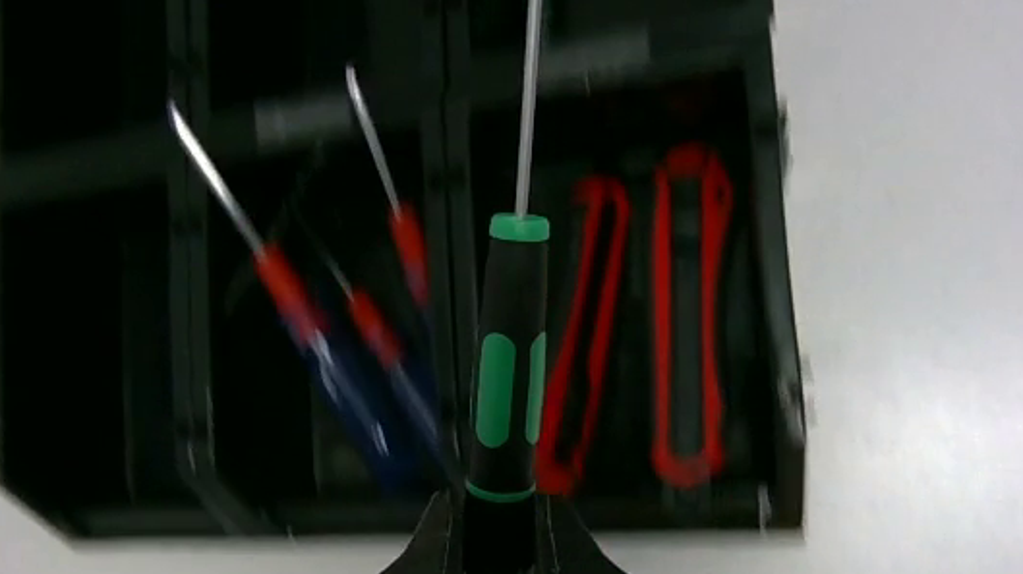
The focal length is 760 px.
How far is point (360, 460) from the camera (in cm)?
37.3
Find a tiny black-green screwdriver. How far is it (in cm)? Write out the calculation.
Position in the image: (505, 389)
Opposite edges: (479, 312), (543, 315)
Apparent span = sqrt((543 - 479)^2 + (315 - 312)^2) = 64 px
Physical span: about 1.1 cm
Distance = focal length * physical span / apparent span = 760 * 1.1 / 64 = 13.1 cm
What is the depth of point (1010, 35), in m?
0.30
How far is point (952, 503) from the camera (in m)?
0.30
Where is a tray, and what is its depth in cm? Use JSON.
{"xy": [97, 368], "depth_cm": 40.4}
